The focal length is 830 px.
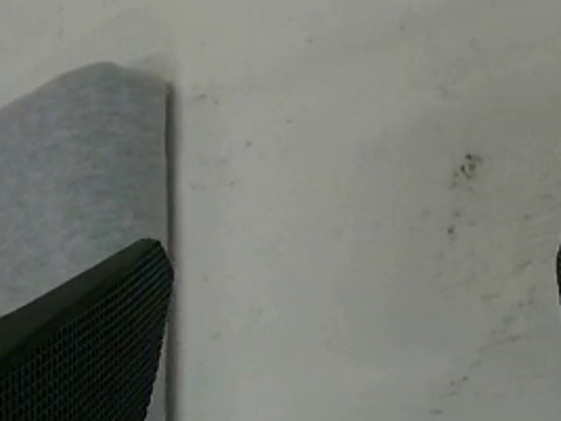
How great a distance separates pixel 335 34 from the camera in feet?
0.87

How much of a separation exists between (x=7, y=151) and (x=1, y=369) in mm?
271

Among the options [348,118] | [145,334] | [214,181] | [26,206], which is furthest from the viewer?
[26,206]

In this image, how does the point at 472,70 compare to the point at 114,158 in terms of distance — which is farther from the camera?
the point at 114,158

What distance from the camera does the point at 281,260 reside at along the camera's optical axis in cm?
26.5

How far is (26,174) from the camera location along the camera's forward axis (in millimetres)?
341

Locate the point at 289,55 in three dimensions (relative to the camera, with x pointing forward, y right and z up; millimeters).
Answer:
(278, 4, 52)

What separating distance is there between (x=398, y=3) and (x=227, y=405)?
0.453ft

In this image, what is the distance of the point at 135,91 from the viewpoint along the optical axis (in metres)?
0.32

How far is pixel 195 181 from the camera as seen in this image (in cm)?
29.8

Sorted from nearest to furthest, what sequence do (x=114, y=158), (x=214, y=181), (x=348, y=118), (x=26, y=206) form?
(x=348, y=118)
(x=214, y=181)
(x=114, y=158)
(x=26, y=206)

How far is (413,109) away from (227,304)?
3.56 inches

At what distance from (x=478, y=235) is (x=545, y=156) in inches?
1.12

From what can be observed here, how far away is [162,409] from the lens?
0.28 m

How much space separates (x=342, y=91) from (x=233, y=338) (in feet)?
0.28

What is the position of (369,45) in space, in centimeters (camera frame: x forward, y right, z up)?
(25.6, 2.8, 5.2)

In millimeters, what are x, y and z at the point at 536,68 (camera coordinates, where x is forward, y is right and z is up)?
(216, 70, 39)

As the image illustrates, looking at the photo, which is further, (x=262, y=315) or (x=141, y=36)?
(x=141, y=36)

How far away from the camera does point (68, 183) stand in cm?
32.3

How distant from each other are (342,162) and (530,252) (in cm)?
7.0

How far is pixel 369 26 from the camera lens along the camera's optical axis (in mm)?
257

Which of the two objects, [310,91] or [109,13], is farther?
[109,13]

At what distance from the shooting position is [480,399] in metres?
0.21
